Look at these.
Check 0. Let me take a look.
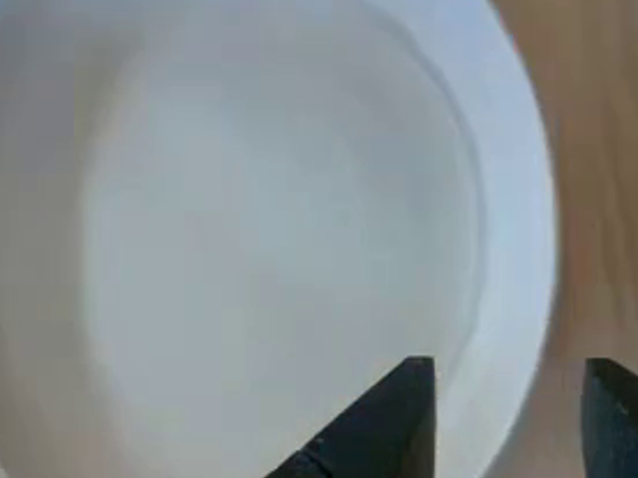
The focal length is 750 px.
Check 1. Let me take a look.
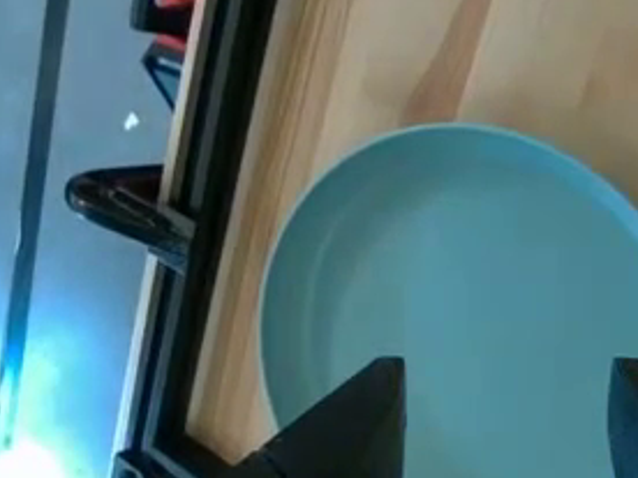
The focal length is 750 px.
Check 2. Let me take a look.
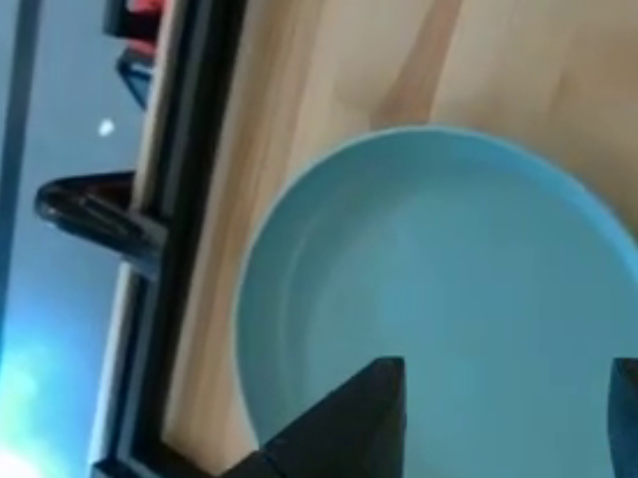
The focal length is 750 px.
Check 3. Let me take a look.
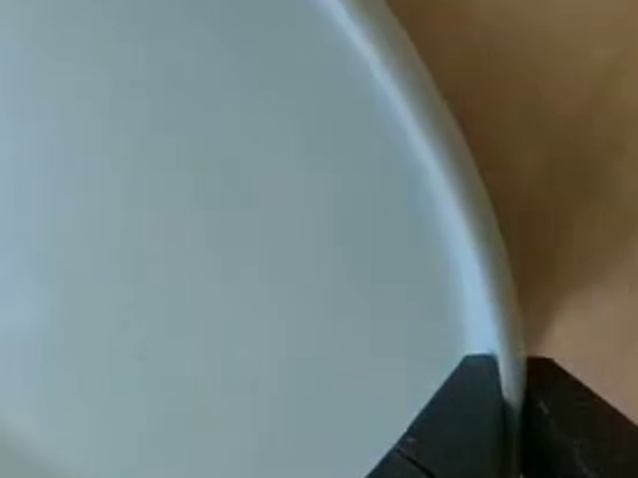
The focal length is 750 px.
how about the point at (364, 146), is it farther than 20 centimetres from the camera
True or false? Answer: False.
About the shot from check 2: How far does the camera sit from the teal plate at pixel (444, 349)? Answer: About 28.9 centimetres.
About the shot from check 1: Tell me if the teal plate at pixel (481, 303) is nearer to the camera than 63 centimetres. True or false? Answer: True.
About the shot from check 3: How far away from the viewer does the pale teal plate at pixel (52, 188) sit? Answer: About 13.5 centimetres.
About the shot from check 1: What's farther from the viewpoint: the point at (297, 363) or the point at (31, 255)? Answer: The point at (31, 255).
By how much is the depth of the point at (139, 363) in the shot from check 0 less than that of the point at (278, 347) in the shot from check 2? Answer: 7.6 centimetres.
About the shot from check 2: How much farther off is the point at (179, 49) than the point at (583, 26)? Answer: About 8.5 centimetres.
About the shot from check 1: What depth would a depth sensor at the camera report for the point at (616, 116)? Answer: About 24.2 centimetres.
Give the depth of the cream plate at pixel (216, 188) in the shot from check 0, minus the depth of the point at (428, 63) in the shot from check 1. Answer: -4.2 centimetres.
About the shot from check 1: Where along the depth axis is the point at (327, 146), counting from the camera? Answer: About 31.8 centimetres.
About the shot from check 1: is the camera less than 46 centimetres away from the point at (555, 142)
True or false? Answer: True.
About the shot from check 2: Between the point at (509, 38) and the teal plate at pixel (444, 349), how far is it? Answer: About 12.0 centimetres.
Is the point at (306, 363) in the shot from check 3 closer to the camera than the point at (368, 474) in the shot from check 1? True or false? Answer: False.
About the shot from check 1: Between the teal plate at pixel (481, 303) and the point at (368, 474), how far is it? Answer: About 21.5 centimetres.
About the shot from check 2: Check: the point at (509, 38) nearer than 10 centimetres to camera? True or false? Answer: False.
